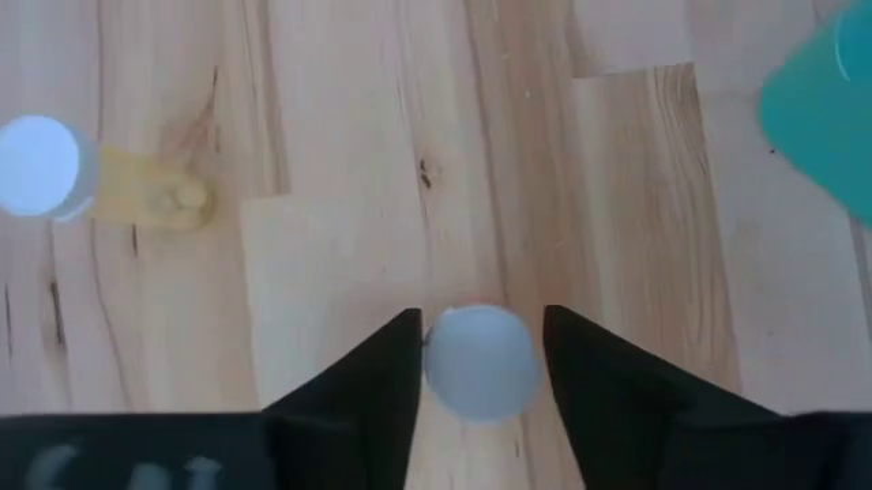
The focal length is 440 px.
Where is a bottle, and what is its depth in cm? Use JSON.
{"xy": [68, 177], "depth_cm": 11.2}
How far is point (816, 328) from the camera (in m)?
0.15
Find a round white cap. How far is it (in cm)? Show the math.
Location: (480, 353)
Edge pixels: (481, 305), (481, 421)
Span in the image = 421 - 305 = 116 px
True span ≈ 2.6 cm
Depth = focal length * true span / span in the image = 440 * 2.6 / 116 = 9.9 cm
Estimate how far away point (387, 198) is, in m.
0.17
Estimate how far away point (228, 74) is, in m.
0.17
